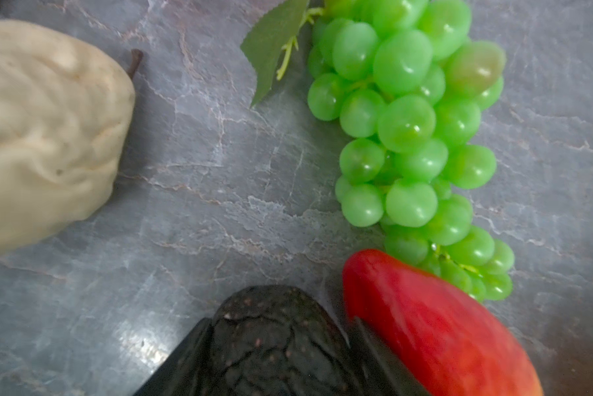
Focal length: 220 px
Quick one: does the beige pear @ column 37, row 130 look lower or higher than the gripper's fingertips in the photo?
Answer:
higher
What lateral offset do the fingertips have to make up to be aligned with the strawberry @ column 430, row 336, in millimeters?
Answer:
right 50 mm
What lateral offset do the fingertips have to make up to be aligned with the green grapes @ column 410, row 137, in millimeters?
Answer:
right 45 mm
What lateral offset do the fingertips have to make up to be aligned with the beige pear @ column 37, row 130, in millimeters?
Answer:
left 68 mm
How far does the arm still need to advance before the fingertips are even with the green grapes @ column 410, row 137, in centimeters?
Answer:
1.6 cm
